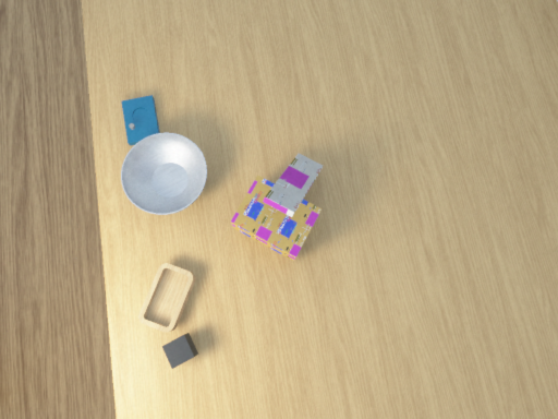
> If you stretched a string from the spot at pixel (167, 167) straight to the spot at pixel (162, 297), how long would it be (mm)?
223 millimetres
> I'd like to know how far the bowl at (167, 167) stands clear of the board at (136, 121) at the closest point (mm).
20 millimetres
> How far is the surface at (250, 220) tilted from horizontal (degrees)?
0°
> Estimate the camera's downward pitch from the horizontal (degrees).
77°
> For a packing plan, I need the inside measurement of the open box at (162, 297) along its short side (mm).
44 millimetres
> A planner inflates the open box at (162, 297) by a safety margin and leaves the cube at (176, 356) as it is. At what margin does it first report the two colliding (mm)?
15 millimetres
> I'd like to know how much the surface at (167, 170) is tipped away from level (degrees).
0°
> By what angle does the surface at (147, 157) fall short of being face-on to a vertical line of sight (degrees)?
39°
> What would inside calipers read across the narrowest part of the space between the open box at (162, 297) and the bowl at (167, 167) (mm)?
78 millimetres
